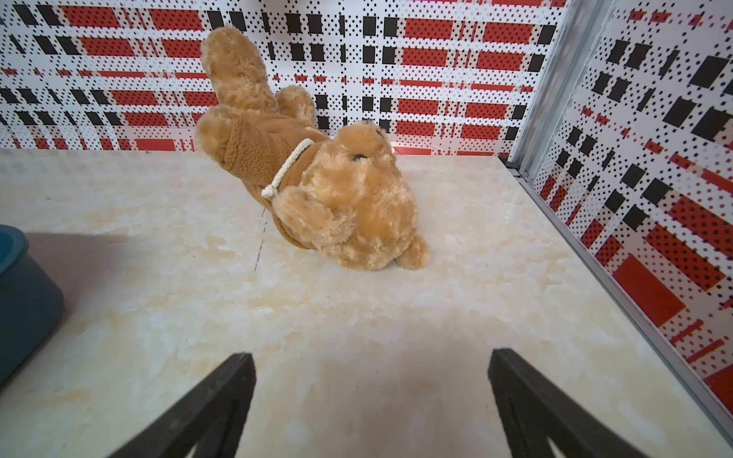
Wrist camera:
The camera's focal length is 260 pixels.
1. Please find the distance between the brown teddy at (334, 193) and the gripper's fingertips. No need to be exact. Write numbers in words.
twelve centimetres
